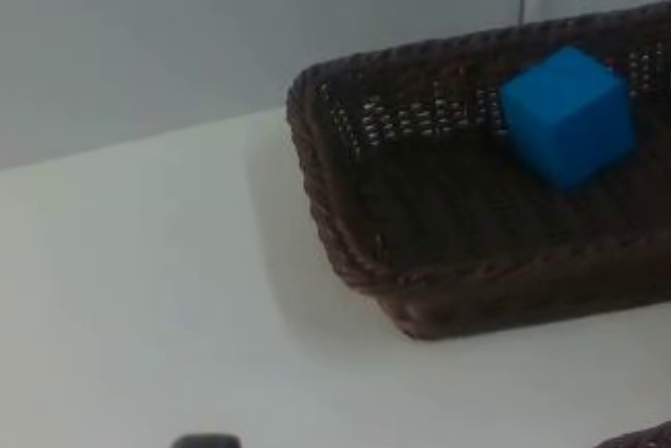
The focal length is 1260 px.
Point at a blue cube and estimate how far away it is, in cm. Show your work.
Position in the image: (568, 106)
Edges: (517, 148), (624, 85)
Span in the image = sqrt((624 - 517)^2 + (148 - 85)^2) = 124 px
True span ≈ 6.8 cm
Depth = focal length * true span / span in the image = 1260 * 6.8 / 124 = 69.1 cm
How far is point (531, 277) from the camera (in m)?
0.60
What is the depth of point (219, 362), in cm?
66.3
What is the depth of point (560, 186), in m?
0.71
